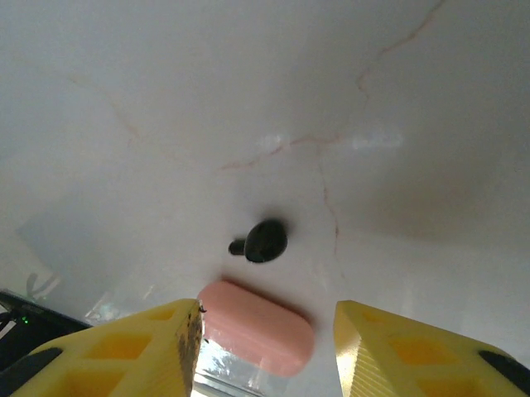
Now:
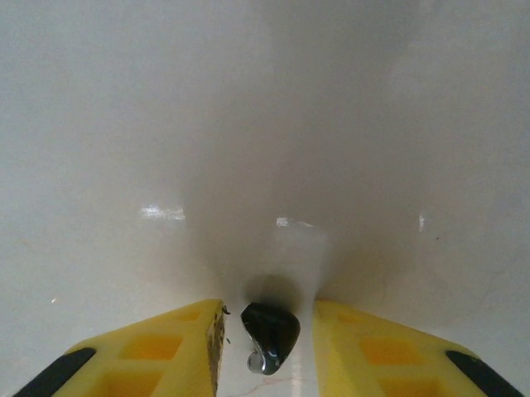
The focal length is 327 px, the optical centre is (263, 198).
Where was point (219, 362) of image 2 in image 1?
on the gripper
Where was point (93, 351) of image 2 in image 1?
on the gripper
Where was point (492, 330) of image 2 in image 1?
out of view
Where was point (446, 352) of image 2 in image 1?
on the gripper
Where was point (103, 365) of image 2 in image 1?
on the gripper
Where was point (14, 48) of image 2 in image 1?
out of view
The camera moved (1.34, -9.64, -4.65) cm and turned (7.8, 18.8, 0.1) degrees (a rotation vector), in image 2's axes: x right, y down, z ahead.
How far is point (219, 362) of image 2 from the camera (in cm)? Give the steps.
In image 1: it moves with the camera, so can't triangulate
Depth ≈ 8.9 cm
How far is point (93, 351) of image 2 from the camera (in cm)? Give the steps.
In image 1: it moves with the camera, so can't triangulate
Depth ≈ 6.3 cm
